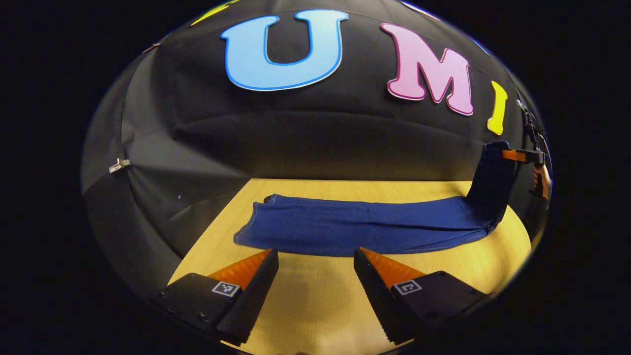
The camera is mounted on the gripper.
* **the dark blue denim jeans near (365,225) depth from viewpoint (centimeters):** 35.9
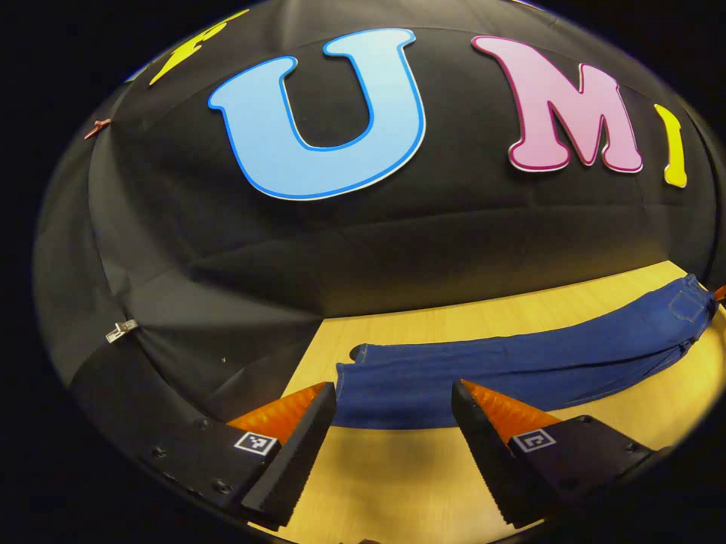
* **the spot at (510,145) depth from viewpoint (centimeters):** 25.3
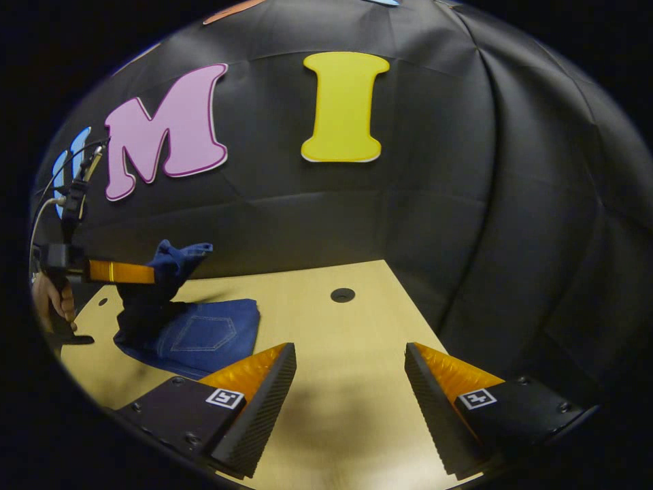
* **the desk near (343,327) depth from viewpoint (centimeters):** 38.3
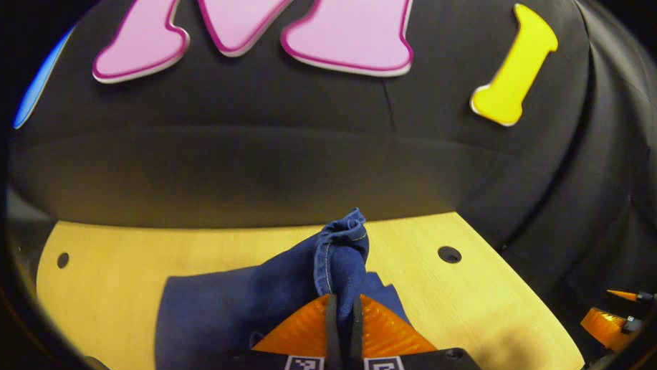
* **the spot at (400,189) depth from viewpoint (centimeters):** 36.7
